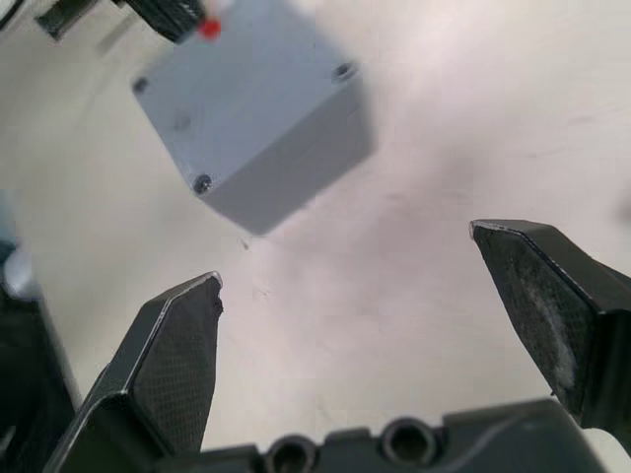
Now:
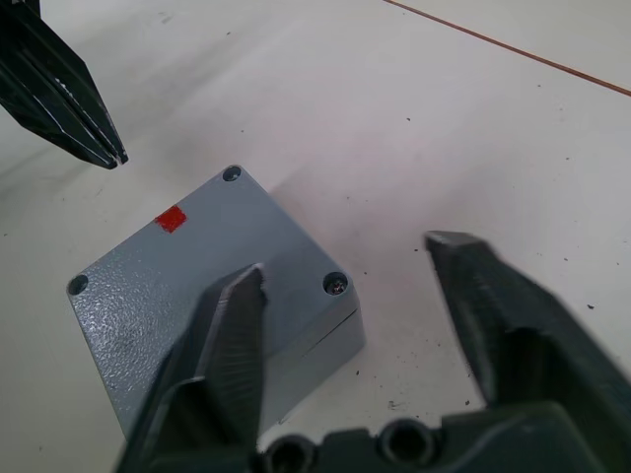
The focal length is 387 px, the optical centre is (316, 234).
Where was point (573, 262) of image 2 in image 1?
[559, 101]
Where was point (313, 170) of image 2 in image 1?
[350, 16]
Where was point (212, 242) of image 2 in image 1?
[263, 55]
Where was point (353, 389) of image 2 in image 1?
[361, 182]
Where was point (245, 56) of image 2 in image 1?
out of view
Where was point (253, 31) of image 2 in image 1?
out of view
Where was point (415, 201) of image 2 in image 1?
[435, 46]
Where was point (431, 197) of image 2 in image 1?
[449, 43]
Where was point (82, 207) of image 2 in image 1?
[160, 44]
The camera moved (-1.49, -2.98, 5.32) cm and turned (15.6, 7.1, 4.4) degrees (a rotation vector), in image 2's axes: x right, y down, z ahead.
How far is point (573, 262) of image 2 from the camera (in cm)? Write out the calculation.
Same point in image 1: (559, 101)
Lens distortion: small
Without the rotation = (559, 101) rotated by (-15.6, -7.1, -4.4) degrees = (480, 202)
Disparity in x = 480 - 573 = -93 px
Pixels from centre = 480 - 316 = 164 px
Depth = (focal length * move right - pixels from centre * move ahead) / disparity = (387 * (-1.49) - 164 * 5.32) / (-93) = (-576.63 - 872.48) / (-93) = -1449.11 / (-93) = 15.6 cm
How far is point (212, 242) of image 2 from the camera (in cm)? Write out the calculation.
Same point in image 1: (263, 55)
Lens distortion: small
Without the rotation = (263, 55) rotated by (-15.6, -7.1, -4.4) degrees = (210, 174)
Disparity in y = 174 - 242 = -68 px
Pixels from centre = 174 - 234 = -60 px
Depth = (focal length * move down - pixels from centre * move ahead) / disparity = (387 * (-2.98) - (-60) * 5.32) / (-68) = (-1153.26 - (-319.2)) / (-68) = -834.06 / (-68) = 12.3 cm
